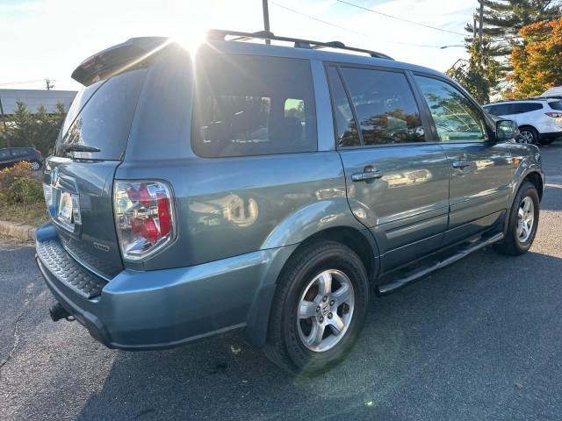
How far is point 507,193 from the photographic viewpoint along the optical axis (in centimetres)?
407

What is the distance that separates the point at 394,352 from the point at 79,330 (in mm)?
2393

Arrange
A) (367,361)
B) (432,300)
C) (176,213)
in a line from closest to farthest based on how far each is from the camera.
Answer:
1. (176,213)
2. (367,361)
3. (432,300)

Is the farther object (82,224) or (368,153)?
(368,153)

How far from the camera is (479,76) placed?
20.9m

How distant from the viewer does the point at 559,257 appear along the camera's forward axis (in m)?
4.36

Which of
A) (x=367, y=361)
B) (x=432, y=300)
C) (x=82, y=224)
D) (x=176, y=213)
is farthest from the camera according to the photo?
(x=432, y=300)

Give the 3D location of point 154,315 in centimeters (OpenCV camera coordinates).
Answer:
(-58, 48, 192)

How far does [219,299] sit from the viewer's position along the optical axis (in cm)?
207

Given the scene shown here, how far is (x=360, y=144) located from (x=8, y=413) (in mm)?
2592

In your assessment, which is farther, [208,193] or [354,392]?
[354,392]

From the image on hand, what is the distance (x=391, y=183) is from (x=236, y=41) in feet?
4.37

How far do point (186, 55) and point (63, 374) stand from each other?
83.7 inches

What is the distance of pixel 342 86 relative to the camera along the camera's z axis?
2.74 meters

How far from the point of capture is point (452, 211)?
135 inches

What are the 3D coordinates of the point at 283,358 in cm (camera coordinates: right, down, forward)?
(1, 84, 240)

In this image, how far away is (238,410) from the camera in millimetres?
2287

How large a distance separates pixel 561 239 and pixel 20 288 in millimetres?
5918

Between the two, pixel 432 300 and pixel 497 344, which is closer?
pixel 497 344

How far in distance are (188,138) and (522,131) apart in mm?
15870

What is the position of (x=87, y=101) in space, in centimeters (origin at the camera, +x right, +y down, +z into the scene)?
(-121, -68, 263)

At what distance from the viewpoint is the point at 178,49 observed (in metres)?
2.13

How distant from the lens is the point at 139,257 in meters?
1.95
